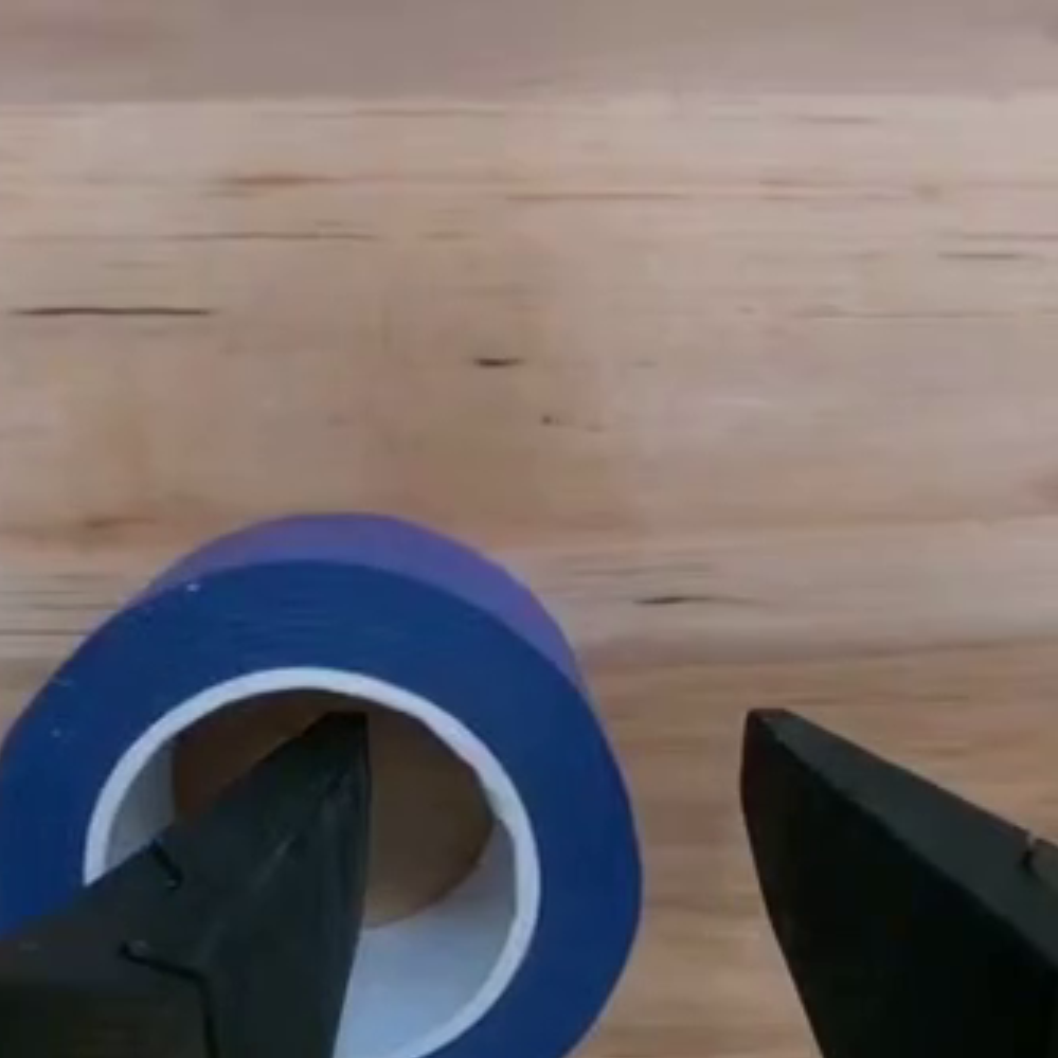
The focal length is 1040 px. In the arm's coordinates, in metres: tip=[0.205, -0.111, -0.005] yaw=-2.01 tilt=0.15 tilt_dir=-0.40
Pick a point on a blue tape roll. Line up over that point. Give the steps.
Blue tape roll: pixel (538, 751)
Spot straight below the gripper: (574, 753)
Error right in the image: about -0.004 m
Error up in the image: about 0.005 m
Image right, in the arm's axes = (cos(yaw), sin(yaw)) = (cos(-2.01), sin(-2.01)) = (-0.425, -0.905)
Image up, in the arm's axes = (-sin(yaw), cos(yaw)) = (0.905, -0.425)
Move = error right * image right + error up * image up = -0.004 * (-0.425, -0.905) + 0.005 * (0.905, -0.425) = (0.006, 0.001) m
Goal = tip + move = (0.205, -0.111) + (0.006, 0.001) = (0.211, -0.110) m
Distance to move = sqrt(0.006^2 + 0.001^2) = 0.006 m
Lined up to begin with (within 0.02 m)? 0.006 < 0.02, so yes
